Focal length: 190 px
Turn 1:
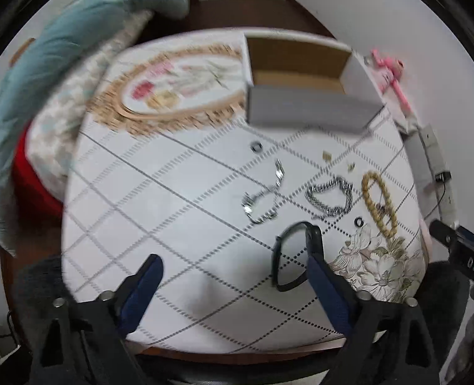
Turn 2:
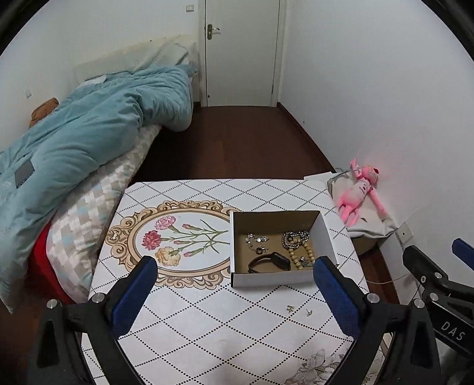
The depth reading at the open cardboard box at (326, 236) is 316 millimeters.
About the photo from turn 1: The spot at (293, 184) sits 214 millimeters from the camera.
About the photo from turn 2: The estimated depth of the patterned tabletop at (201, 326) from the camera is 251 millimeters.
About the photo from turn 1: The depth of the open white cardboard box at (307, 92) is 173 millimeters.
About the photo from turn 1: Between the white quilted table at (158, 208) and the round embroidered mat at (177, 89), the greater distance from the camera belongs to the round embroidered mat.
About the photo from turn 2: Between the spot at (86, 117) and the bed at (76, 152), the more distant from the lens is the spot at (86, 117).
